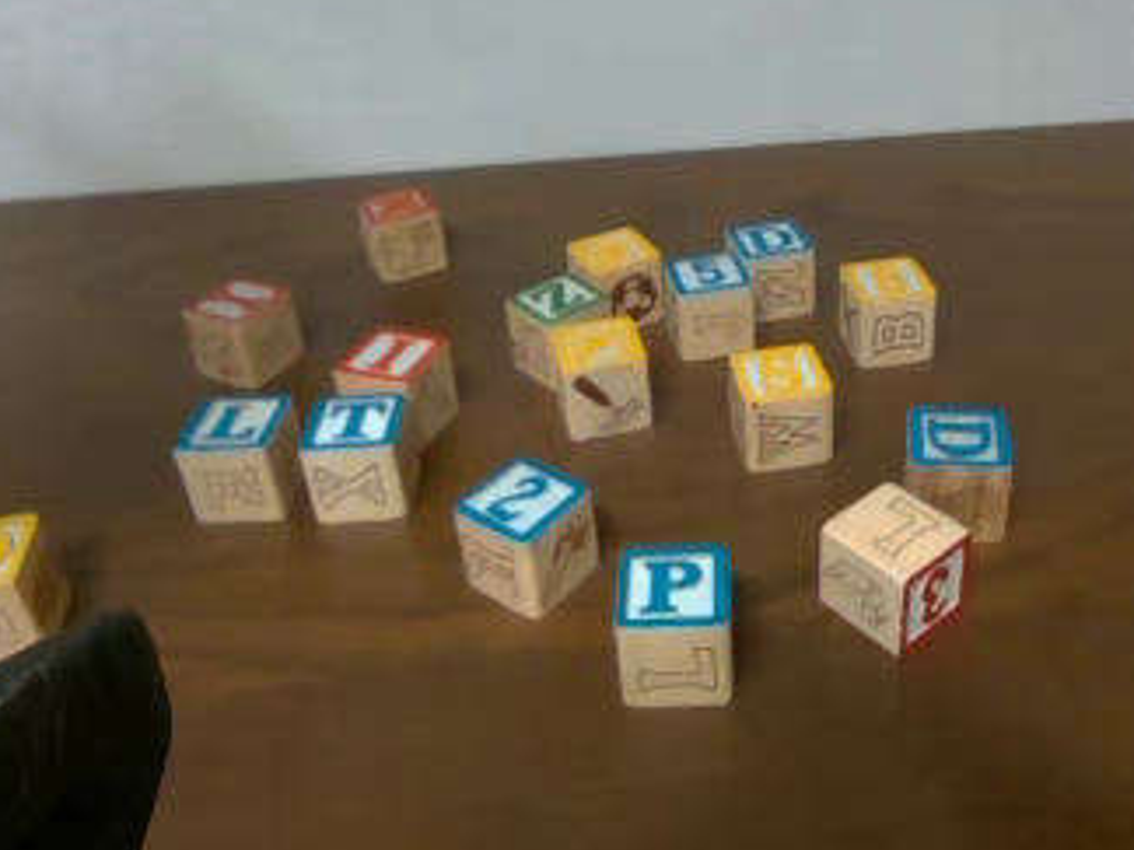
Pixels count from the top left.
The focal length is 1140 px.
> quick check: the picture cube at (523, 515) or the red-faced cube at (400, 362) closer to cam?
The picture cube
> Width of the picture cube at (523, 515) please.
About 44 millimeters
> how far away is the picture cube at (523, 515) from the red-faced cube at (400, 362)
About 100 millimeters
